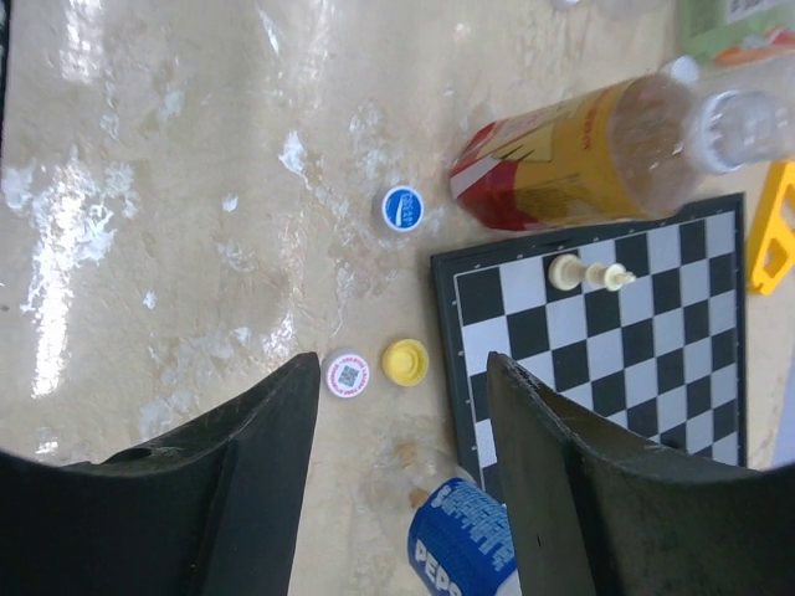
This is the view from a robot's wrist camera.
The blue label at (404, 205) stays where it is. Does the yellow triangle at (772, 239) need to be moved left or right to reach it?
A) left
B) right
Answer:
A
If a person carried the blue label to the yellow triangle, would they be moving it farther from the camera or closer to the camera?
A) farther
B) closer
Answer:
A
In this photo, with respect to the yellow triangle, does the yellow cap at (404, 363) appear left or right?
A) right
B) left
Answer:
B
